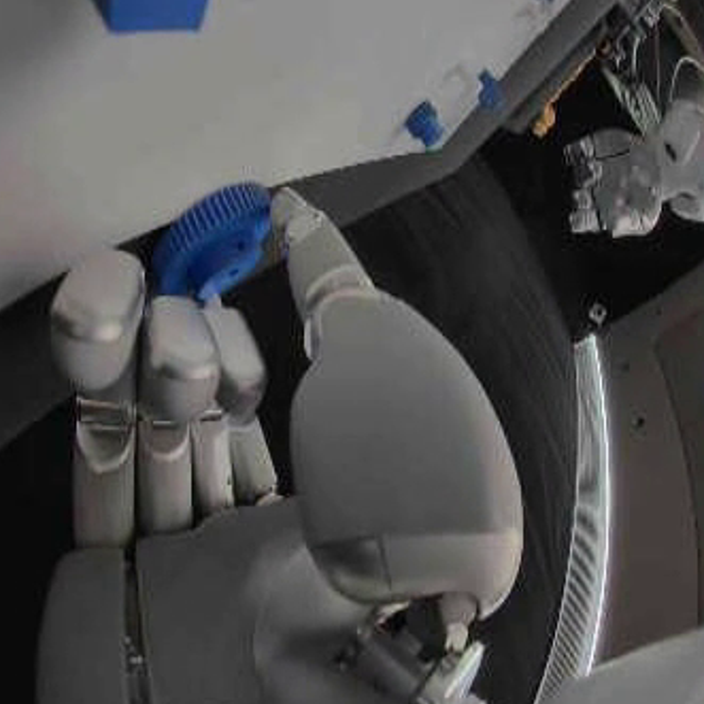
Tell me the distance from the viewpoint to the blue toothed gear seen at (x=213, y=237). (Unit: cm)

10.0

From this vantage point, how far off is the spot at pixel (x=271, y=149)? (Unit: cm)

10.0

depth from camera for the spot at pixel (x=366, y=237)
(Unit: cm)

92.6

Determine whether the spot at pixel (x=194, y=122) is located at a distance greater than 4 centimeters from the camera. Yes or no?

Yes.

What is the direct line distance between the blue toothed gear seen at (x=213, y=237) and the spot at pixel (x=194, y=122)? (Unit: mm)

44

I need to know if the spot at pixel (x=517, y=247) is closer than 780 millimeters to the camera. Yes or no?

No.

